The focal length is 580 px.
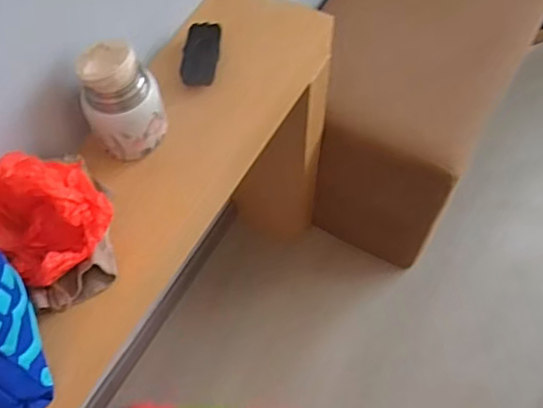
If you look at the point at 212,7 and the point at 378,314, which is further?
the point at 378,314

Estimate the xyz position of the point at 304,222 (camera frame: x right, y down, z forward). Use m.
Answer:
(0.078, 0.044, 1.439)

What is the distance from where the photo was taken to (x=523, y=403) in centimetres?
138.9

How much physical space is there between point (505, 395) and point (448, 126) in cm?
63.1

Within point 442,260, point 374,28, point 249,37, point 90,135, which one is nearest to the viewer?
point 90,135

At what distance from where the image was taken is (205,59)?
0.835 metres

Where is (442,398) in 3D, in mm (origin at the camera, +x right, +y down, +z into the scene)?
(390, 448, 1396)

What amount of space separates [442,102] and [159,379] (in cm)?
89.3

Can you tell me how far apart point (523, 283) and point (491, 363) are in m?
0.228

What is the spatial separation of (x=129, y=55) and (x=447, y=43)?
85.7 centimetres

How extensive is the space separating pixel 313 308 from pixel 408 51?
24.85 inches

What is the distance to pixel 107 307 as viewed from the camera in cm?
69.6

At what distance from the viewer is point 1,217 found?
0.639 meters

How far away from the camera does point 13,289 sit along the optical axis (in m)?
0.564

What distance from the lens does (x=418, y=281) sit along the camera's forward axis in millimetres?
1458

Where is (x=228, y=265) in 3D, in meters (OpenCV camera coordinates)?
(-0.105, 0.148, 1.409)

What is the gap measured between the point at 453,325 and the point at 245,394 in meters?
0.525

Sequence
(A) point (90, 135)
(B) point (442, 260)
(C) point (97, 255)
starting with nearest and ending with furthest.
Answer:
(C) point (97, 255)
(A) point (90, 135)
(B) point (442, 260)

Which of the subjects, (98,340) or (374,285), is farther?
(374,285)

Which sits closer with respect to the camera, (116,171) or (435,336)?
(116,171)

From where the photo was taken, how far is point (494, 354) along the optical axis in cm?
144.8

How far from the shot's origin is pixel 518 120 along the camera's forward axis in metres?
1.677

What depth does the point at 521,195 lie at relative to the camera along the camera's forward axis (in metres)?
1.577
